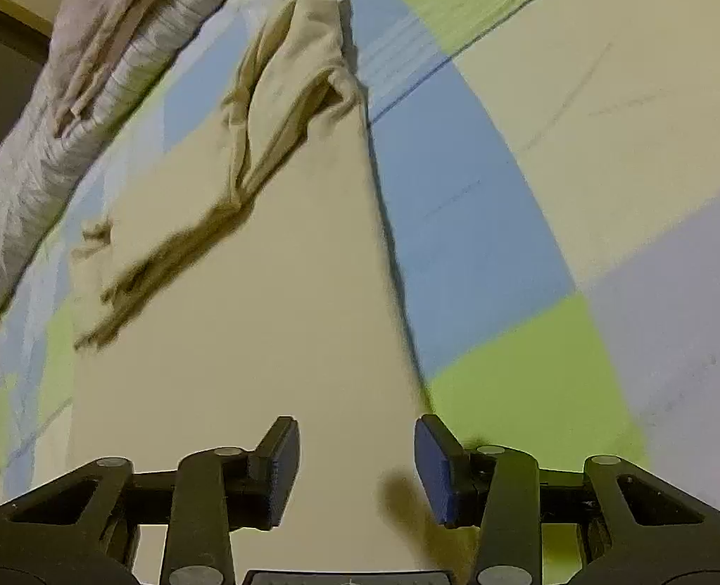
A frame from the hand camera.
<question>For this image, determine the depth of pixel [270, 70]. A rough figure will do.</question>
<answer>360 mm.</answer>
<question>Find the depth of pixel [32, 275]. A rough figure will do.</question>
<answer>777 mm.</answer>
<question>Tell me the distance between pixel [459, 41] and pixel [313, 297]. A rough figure will do.</question>
<answer>164 mm.</answer>
<question>Who is nearer to the camera, pixel [459, 41] or pixel [449, 331]?</question>
<answer>Pixel [449, 331].</answer>
<question>Work out whether pixel [313, 297] or pixel [515, 180] is the more distant one.</question>
<answer>Pixel [313, 297].</answer>
